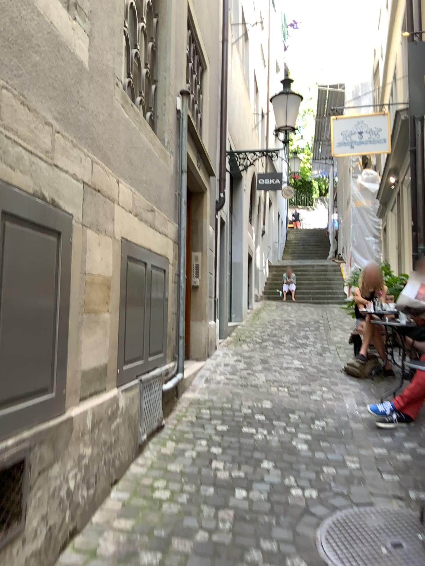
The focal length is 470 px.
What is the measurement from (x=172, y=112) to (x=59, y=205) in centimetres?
256

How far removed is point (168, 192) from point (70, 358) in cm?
211

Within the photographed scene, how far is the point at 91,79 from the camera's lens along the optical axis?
2.32 metres

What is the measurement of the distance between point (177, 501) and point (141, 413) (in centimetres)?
76

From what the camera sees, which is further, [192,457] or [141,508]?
[192,457]

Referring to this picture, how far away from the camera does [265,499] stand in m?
2.53

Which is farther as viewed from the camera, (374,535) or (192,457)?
(192,457)

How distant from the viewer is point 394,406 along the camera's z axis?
3.66m

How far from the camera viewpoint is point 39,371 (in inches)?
71.8

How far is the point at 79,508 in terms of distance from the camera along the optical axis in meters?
2.14

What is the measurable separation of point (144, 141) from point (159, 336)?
1.45 meters

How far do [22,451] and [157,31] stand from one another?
138 inches

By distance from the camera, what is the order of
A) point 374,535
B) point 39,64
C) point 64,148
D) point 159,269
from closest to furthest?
point 39,64, point 64,148, point 374,535, point 159,269

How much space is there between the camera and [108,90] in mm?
2561

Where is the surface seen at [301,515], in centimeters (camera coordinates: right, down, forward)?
(45, 120, 240)

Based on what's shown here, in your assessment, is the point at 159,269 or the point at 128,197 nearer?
the point at 128,197

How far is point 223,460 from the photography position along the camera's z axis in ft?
9.78

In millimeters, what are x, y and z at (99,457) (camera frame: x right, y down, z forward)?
(-576, 894, 2381)

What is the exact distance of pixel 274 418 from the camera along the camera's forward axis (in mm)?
3795

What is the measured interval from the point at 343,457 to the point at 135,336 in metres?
1.59

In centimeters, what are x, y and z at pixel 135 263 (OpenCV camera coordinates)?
(-51, -12, 305)

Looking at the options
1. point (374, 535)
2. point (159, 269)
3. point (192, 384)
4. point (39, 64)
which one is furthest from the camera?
point (192, 384)

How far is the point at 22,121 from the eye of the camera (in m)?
1.70
